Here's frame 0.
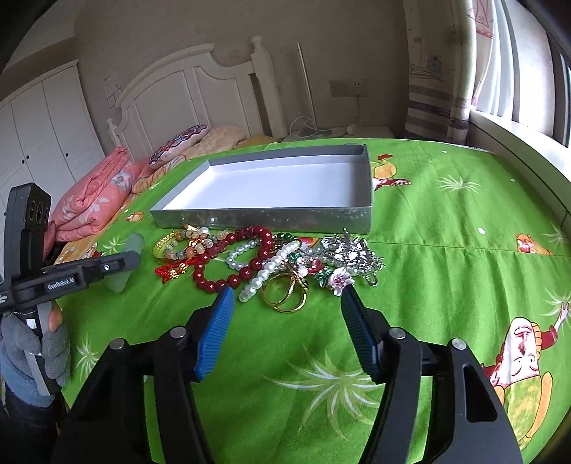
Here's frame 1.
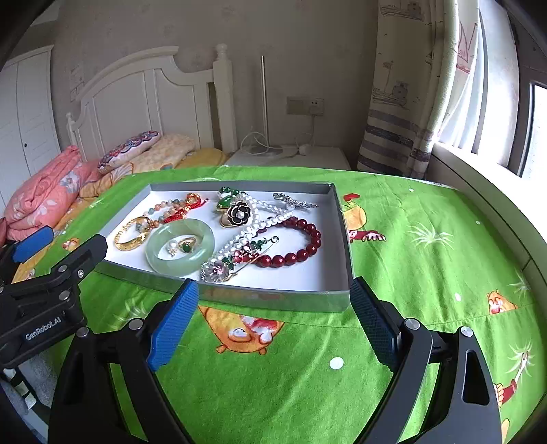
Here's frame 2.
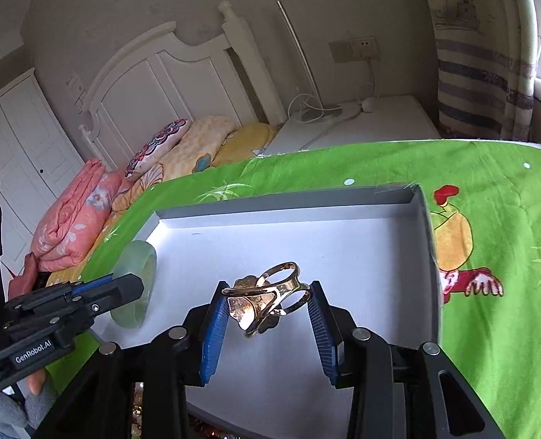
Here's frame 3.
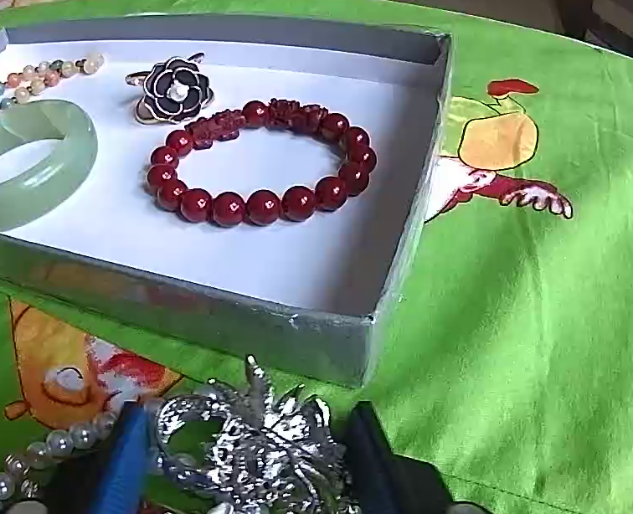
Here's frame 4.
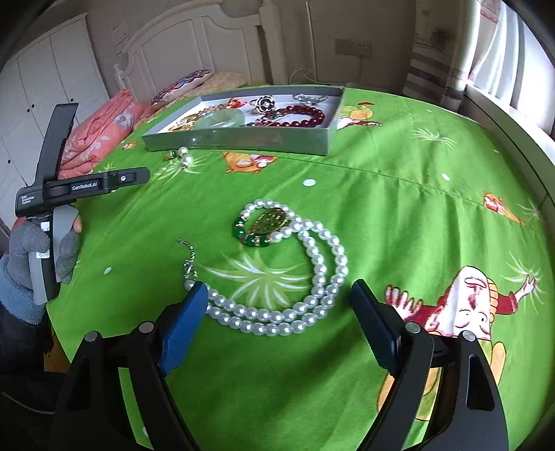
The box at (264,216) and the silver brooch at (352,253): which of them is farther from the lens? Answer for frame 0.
The box is farther.
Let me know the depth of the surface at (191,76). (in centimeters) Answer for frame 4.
Depth: 83.4 cm.
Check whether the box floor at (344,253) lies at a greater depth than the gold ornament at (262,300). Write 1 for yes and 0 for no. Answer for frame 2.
1
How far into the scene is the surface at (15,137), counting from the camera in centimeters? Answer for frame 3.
Somewhere near 21.8 cm.
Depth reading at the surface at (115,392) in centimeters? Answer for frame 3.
I'd say 13.5 cm.
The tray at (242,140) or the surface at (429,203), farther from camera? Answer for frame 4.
The tray at (242,140) is more distant.
